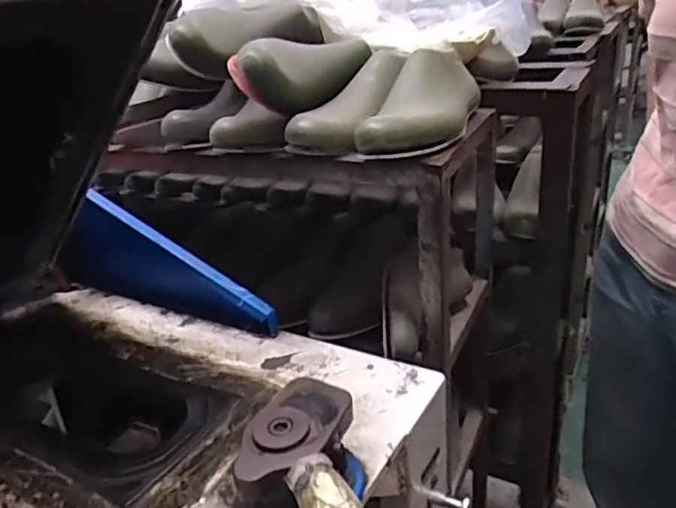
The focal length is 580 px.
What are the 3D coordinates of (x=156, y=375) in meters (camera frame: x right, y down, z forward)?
(-0.197, 0.132, 0.627)

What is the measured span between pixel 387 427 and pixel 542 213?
43.9 cm

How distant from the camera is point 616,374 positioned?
2.895 ft

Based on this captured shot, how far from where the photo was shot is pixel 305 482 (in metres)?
0.386

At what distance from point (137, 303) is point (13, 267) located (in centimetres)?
16.3

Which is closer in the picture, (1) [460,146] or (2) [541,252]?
(1) [460,146]

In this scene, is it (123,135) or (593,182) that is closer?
(123,135)

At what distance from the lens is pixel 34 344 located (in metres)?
0.717

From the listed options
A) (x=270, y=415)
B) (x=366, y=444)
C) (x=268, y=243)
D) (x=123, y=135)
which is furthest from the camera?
(x=268, y=243)

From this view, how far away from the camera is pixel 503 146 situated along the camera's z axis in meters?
1.274

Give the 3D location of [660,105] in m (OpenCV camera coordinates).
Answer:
(0.385, -0.177, 0.689)

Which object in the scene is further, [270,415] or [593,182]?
[593,182]

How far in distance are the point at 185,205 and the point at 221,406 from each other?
68.6 cm

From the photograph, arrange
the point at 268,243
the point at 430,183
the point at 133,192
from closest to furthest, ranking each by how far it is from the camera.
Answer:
the point at 430,183 → the point at 268,243 → the point at 133,192

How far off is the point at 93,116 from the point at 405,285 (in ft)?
1.276

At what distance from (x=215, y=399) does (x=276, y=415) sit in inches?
6.22

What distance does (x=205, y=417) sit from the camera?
0.557 meters

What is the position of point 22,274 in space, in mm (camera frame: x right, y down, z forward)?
(-426, 28, 780)

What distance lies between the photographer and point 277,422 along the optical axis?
1.437ft

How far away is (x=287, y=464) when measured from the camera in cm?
40.4

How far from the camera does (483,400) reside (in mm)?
1001

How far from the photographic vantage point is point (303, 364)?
0.625 m

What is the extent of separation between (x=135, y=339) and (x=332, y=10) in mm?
502
